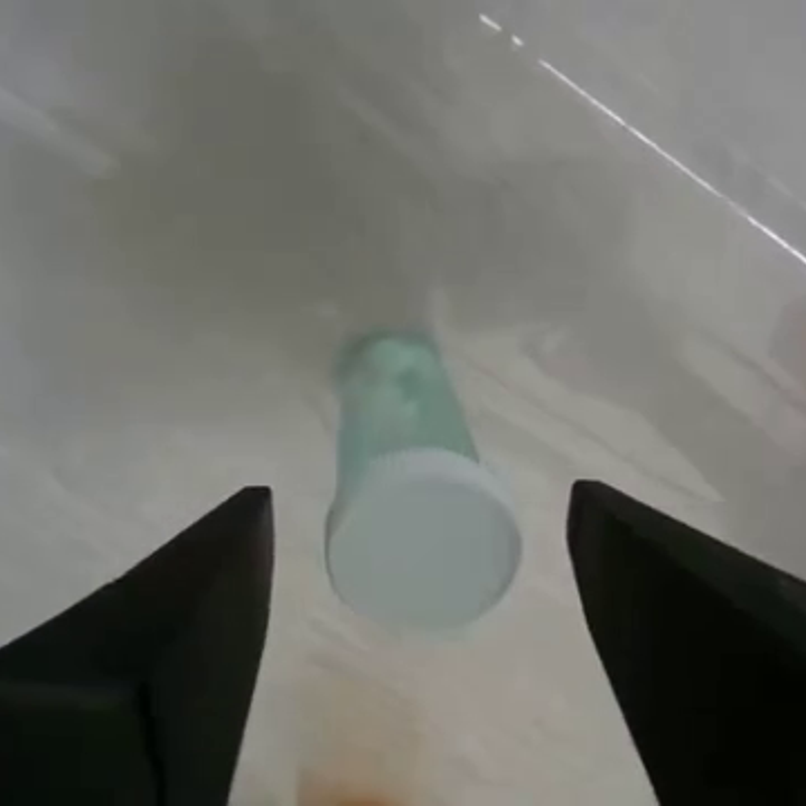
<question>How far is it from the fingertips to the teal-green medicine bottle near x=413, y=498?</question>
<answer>0.8 inches.</answer>
